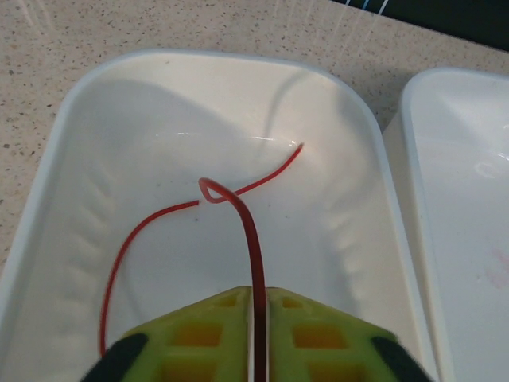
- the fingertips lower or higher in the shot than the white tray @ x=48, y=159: lower
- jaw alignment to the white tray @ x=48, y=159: left 9 centimetres, up 2 centimetres
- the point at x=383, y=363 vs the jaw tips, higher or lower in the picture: lower
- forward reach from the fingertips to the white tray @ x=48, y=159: 6 centimetres
